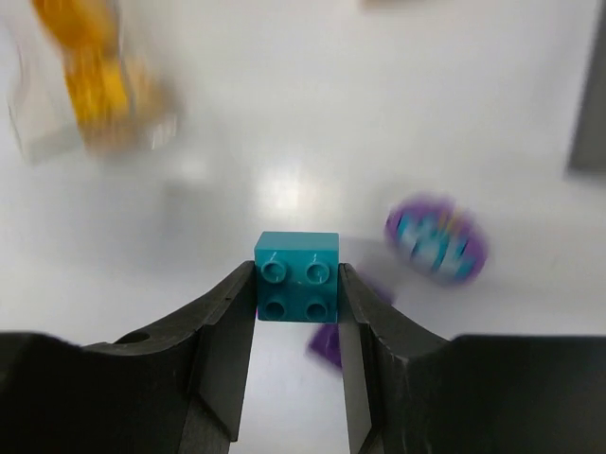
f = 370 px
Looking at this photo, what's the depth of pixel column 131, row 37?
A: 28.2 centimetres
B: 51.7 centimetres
A
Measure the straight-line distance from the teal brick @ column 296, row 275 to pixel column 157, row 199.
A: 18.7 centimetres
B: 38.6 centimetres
A
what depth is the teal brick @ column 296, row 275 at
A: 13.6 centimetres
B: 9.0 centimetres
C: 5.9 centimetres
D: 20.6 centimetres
A
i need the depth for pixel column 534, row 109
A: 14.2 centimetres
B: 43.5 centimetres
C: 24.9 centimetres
C
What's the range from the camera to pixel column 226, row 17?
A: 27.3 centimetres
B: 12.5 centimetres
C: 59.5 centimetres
A
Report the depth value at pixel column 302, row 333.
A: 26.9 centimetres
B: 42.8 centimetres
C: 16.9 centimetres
A
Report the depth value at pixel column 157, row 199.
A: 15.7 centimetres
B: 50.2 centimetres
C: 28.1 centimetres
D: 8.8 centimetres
C
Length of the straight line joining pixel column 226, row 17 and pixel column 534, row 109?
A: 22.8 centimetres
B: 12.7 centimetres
A
